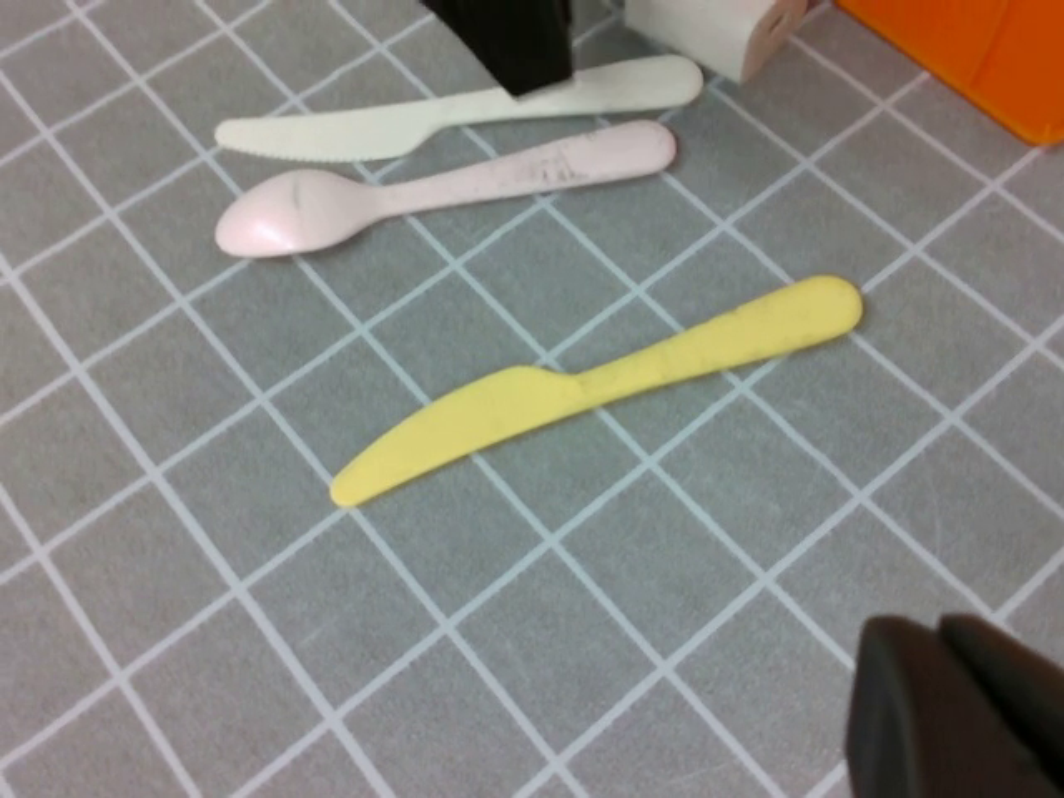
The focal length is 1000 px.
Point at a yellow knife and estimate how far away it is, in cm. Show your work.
Location: (496, 408)
Opposite edges: (344, 467), (856, 289)
Apparent span = sqrt((856 - 344)^2 + (467 - 289)^2) = 542 px
Physical span ≈ 17.4 cm
Distance = focal length * physical span / apparent span = 1000 * 17.4 / 542 = 32.1 cm
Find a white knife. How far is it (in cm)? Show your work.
Location: (659, 82)
Opposite edges: (235, 149), (704, 80)
Apparent span = sqrt((704 - 235)^2 + (149 - 80)^2) = 474 px
Physical span ≈ 17.5 cm
Distance = focal length * physical span / apparent span = 1000 * 17.5 / 474 = 36.9 cm
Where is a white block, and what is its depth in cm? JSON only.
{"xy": [729, 34], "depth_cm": 35.8}
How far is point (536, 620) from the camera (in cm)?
29.2
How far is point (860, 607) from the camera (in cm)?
28.9
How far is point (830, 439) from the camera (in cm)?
31.2
